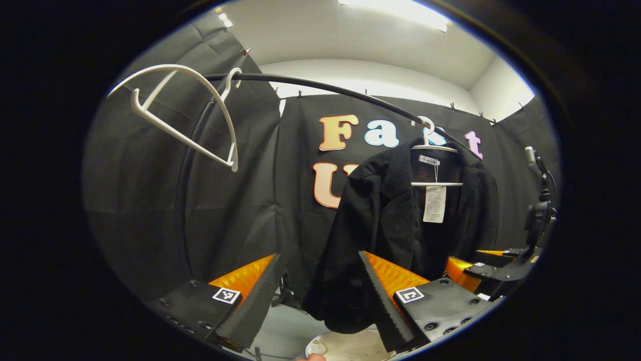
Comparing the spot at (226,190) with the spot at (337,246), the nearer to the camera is the spot at (337,246).
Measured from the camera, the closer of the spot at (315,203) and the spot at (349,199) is the spot at (349,199).
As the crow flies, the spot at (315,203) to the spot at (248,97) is 862 millimeters.
